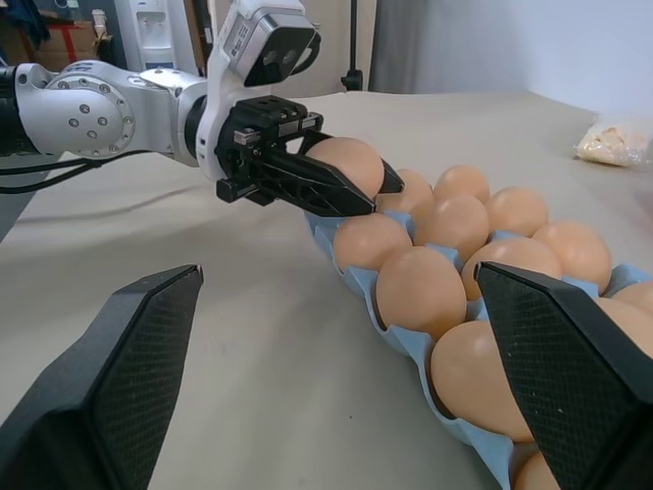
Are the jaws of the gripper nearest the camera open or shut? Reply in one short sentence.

The nearest gripper's jaws are open.

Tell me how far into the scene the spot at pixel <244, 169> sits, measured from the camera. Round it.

25 centimeters

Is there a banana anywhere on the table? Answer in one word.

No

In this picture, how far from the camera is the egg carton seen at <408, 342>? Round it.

17 centimeters

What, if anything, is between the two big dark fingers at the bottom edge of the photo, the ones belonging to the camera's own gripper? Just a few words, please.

Nothing gripped; fingers are open

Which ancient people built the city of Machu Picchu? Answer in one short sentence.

Machu Picchu was built by the Inca.

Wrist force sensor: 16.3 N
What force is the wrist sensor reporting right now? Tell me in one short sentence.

The wrist sensor is reporting a force of 16.3 N.

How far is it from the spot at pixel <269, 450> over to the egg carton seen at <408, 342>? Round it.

7 centimeters

